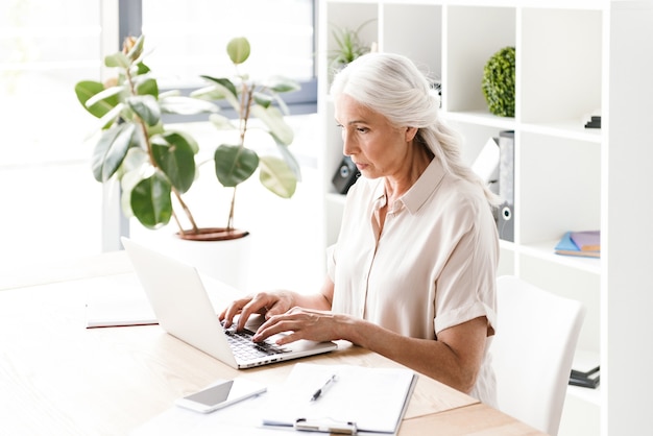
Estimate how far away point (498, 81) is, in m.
3.291
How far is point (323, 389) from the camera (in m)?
1.774
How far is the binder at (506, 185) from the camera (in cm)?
323.0
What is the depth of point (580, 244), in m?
3.035
